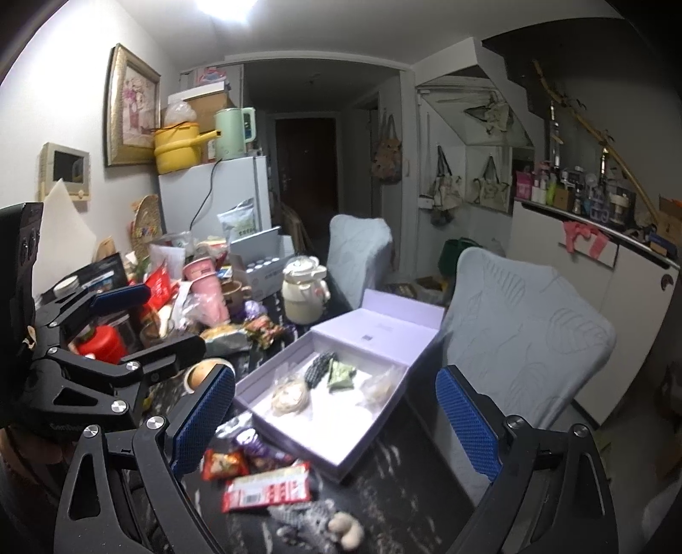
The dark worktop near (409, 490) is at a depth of 27 centimetres.
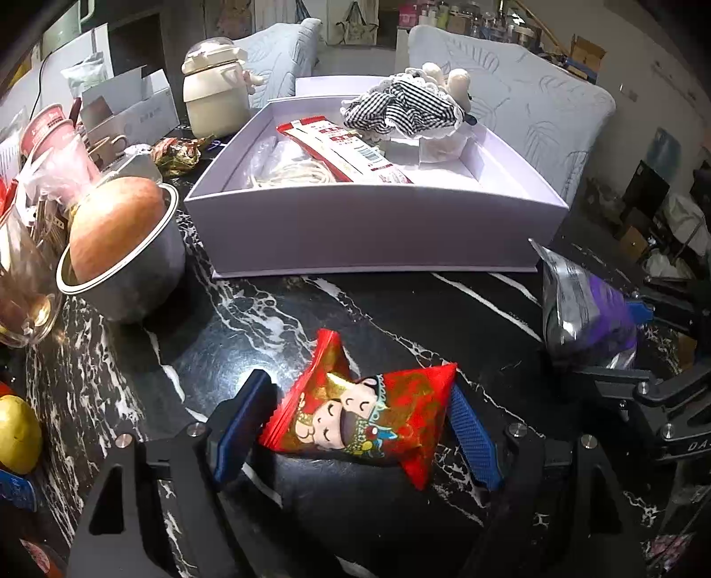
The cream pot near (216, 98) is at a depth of 26 centimetres.
